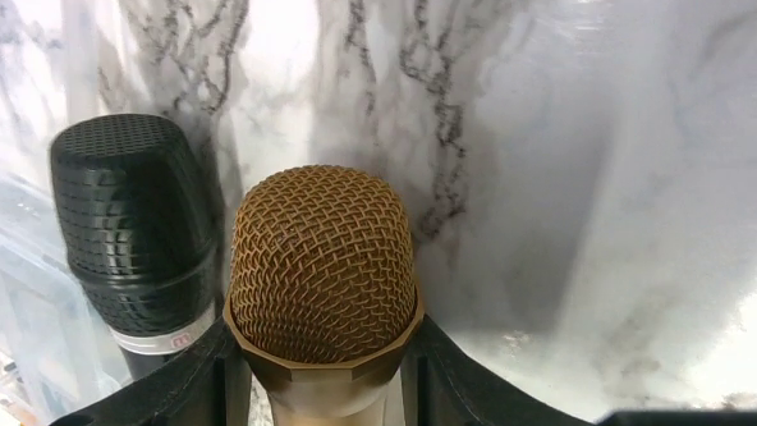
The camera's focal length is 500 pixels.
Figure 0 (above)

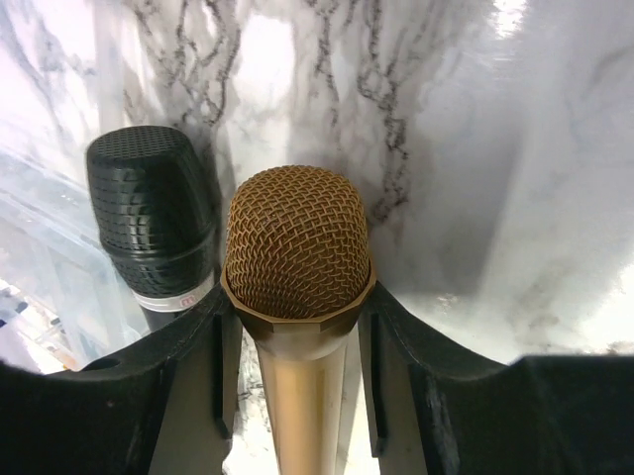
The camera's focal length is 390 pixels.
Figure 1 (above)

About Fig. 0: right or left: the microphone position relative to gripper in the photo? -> Left.
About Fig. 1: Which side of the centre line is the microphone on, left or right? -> Left.
